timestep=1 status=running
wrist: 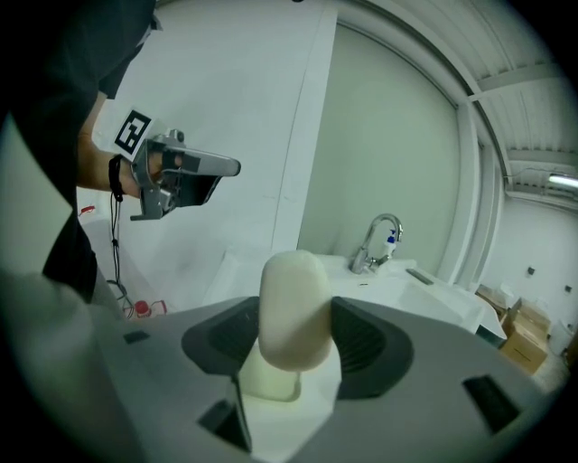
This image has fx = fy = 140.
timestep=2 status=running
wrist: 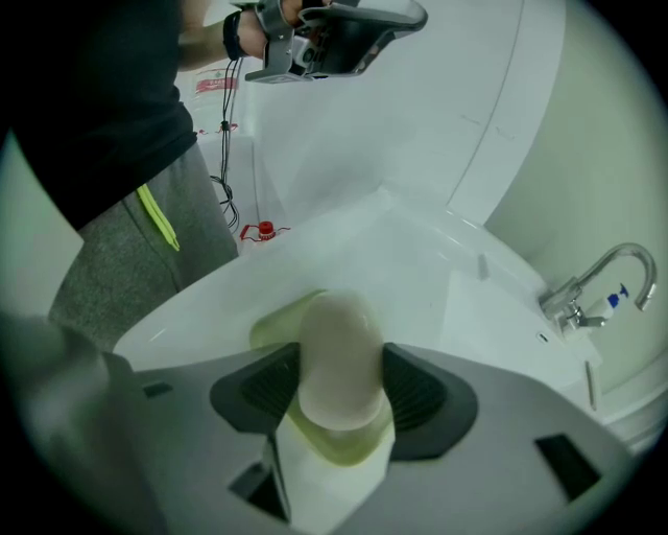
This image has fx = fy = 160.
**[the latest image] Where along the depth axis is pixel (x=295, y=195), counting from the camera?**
24 inches

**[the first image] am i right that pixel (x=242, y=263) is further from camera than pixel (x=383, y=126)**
no

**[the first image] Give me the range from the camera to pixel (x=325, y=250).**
28 inches

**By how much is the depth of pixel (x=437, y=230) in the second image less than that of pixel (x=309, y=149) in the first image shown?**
5 inches

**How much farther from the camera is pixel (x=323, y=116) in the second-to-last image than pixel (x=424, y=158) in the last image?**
11 inches

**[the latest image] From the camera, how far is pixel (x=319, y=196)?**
21 inches

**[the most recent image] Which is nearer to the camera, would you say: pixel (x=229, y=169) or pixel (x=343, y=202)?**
pixel (x=343, y=202)

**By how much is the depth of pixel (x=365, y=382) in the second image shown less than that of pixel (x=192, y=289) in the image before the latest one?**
16 inches

